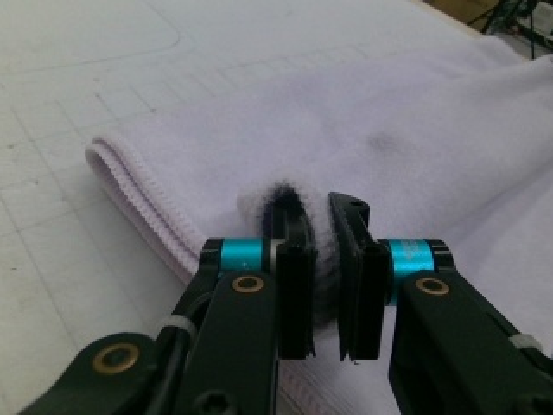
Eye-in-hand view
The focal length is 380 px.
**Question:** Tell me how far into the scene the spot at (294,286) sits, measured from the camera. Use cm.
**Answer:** 8.0 cm from the camera.

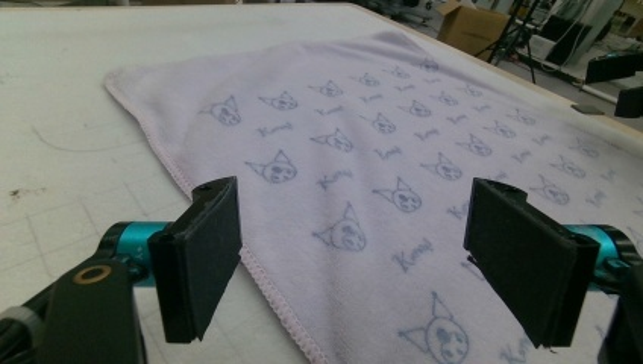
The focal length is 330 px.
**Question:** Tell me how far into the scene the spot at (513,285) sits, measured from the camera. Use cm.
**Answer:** 7.7 cm from the camera.

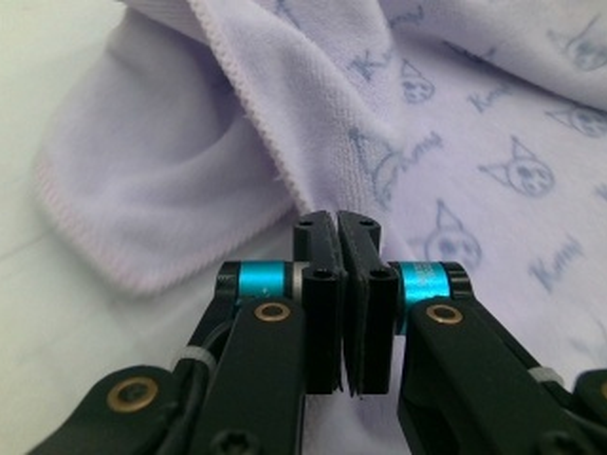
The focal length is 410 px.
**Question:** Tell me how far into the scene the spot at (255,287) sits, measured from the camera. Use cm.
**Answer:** 8.2 cm from the camera.

